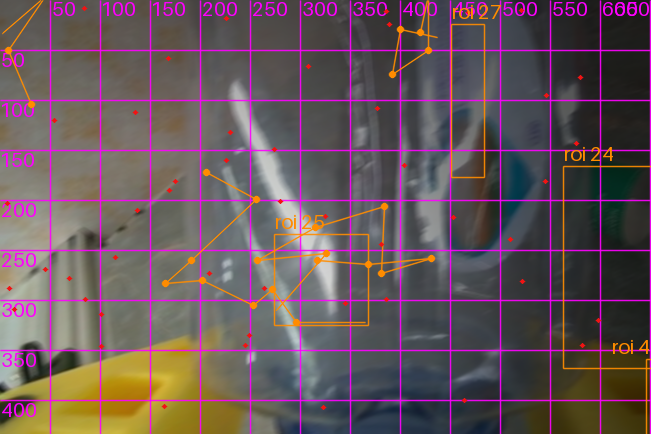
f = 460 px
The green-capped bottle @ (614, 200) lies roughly 166mm from the fingertips.
